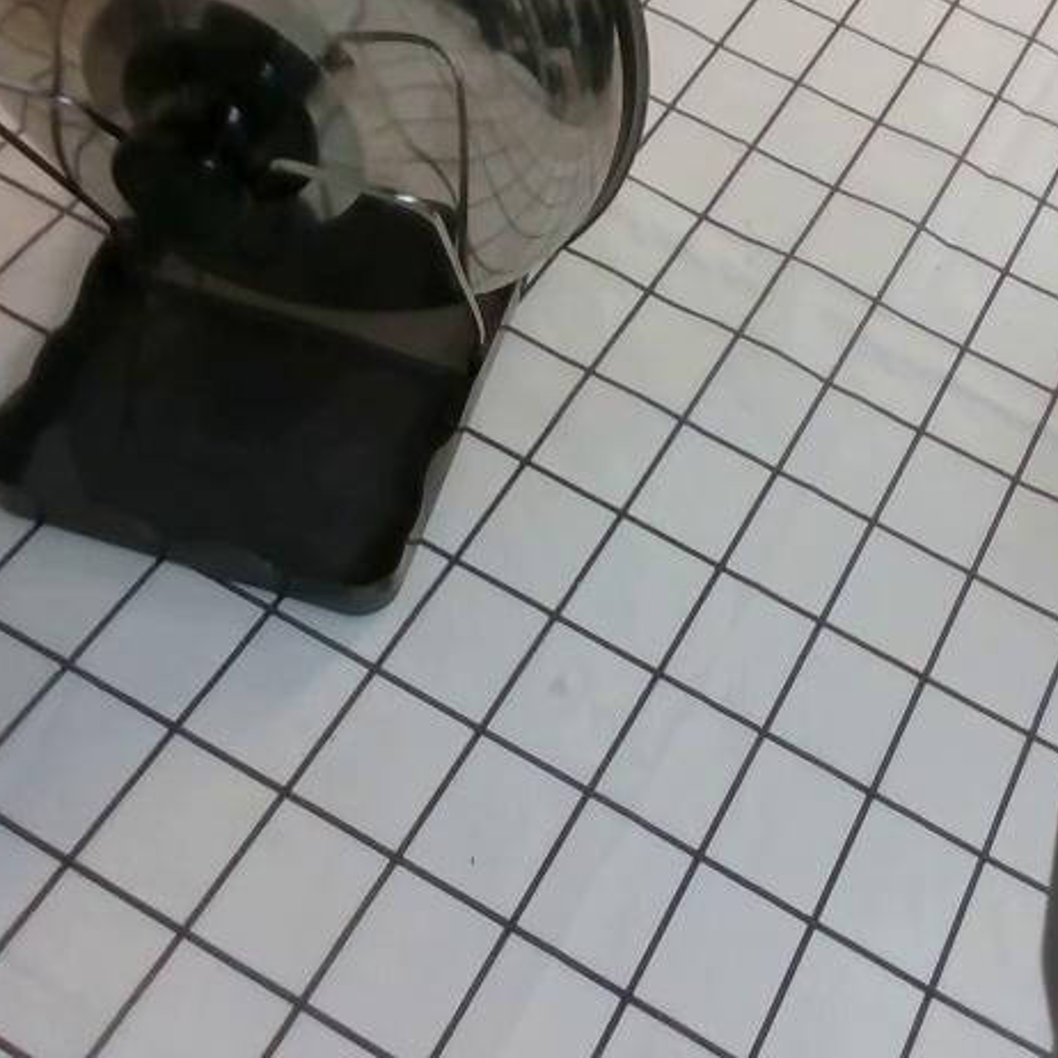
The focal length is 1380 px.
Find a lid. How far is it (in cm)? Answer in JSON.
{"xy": [440, 83], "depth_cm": 37.9}
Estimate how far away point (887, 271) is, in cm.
57.7
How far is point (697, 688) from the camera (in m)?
0.465
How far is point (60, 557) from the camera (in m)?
0.464
